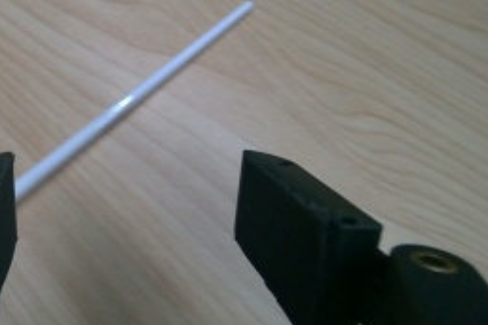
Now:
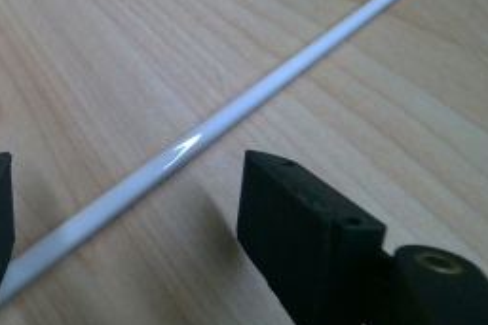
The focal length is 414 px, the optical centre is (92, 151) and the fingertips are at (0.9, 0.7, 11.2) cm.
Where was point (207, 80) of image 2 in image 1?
[46, 131]
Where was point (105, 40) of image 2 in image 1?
out of view
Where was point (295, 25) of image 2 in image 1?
[120, 79]
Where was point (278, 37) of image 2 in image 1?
[106, 90]
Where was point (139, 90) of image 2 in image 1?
out of view
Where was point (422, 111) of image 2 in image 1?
[217, 140]
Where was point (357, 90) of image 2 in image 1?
[166, 129]
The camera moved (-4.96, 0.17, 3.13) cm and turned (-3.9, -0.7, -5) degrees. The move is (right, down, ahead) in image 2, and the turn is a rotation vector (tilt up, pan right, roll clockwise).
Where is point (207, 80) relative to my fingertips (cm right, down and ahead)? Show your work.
Match in image 1: (46, 131)
Lens distortion: small
With the camera's turn undone = (46, 131) rotated by (3.9, 0.7, 5) degrees = (54, 99)
Disparity in x = 54 - 207 = -153 px
Pixels from centre = 54 - 92 = -38 px
Depth = (focal length * move right - pixels from centre * move ahead) / disparity = (414 * (-4.96) - (-38) * 3.13) / (-153) = (-2053.44 - (-118.94)) / (-153) = -1934.5 / (-153) = 12.6 cm
Right of the camera = (x - centre x) * depth / focal length = (207 - 92) * 12.6 / 414 = 3.5 cm
Down from the camera = (y - centre y) * depth / focal length = (80 - 151) * 12.6 / 414 = -2.2 cm
From the fingertips = (right, down, depth) - fingertips = (3.5, -2.2, 12.6) - (0.9, 0.7, 11.2) = (2.6, -2.9, 1.4) cm
Would closing now pinch that exact spot? no
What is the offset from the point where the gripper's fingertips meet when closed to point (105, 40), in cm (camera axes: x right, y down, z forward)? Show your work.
Match in image 1: out of view, so can't triangulate
Estimated depth ≈ 13.1 cm
Right of the camera = (x - centre x) * depth / focal length = (105 - 92) * 13.1 / 414 = 0.4 cm
Down from the camera = (y - centre y) * depth / focal length = (40 - 151) * 13.1 / 414 = -3.5 cm
From the fingertips = (right, down, depth) - fingertips = (0.4, -3.5, 13.1) - (0.9, 0.7, 11.2) = (-0.5, -4.2, 1.9) cm
Would closing now pinch that exact spot? no
